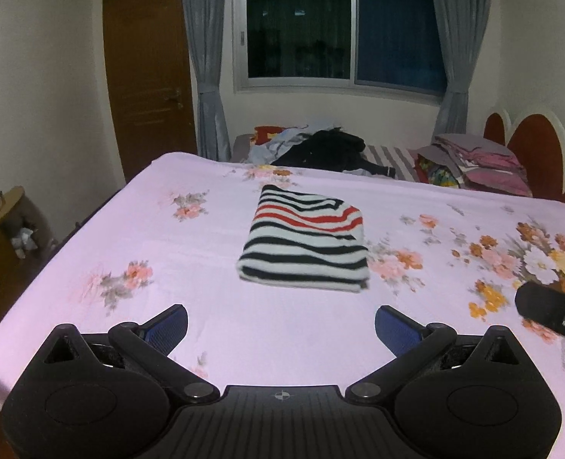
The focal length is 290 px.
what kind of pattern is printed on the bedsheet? it has a floral print with clusters of flowers.
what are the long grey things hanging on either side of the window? they're curtains.
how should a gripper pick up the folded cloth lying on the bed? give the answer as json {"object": "folded cloth", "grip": "pinch a thick folded edge gently", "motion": "lift slowly straight up", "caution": "keep the layers together and avoid catching the bedsheet"}
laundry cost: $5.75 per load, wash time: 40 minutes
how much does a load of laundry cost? $5.75 per load
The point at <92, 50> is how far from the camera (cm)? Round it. 172 centimeters
